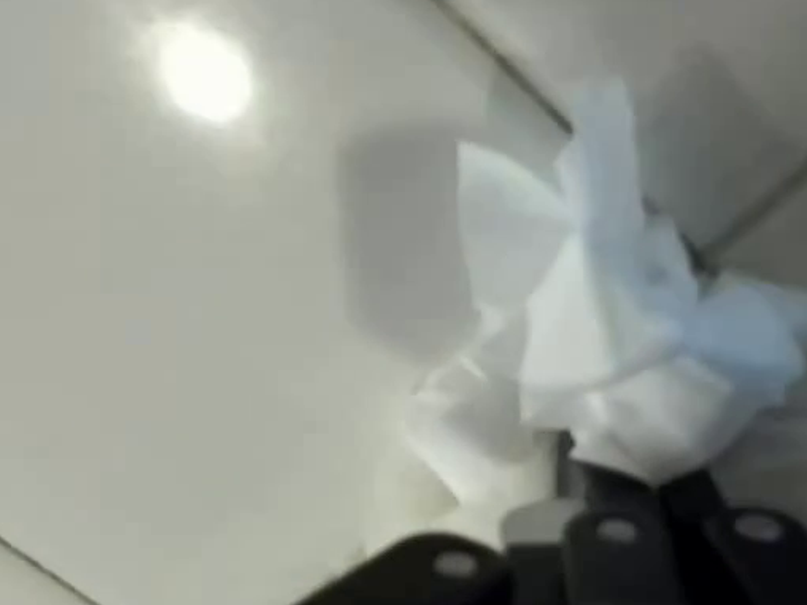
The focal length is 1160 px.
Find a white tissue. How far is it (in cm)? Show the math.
Pixel: (634, 358)
Opposite edges: (538, 176), (716, 455)
Size in pixels = sqrt((716 - 538)**2 + (455 - 176)**2) = 331 px
Physical size ~ 4.3 cm
Distance from the camera = focal length * physical size / size in pixels = 1160 * 4.3 / 331 = 15.1 cm
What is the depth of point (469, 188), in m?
0.157
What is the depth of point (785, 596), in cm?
11.4
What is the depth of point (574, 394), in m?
0.148
